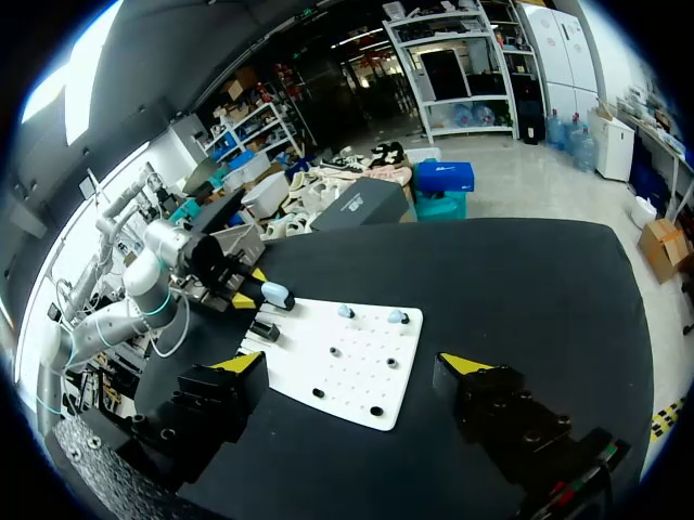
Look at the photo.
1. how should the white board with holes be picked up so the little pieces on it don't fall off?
keep it level, lift slowly
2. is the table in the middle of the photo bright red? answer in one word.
no
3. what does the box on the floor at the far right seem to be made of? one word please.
cardboard
4. depth of the spot at pixel <358, 374>
(Unit: metres) Number only.
0.26
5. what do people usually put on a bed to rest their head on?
a pillow
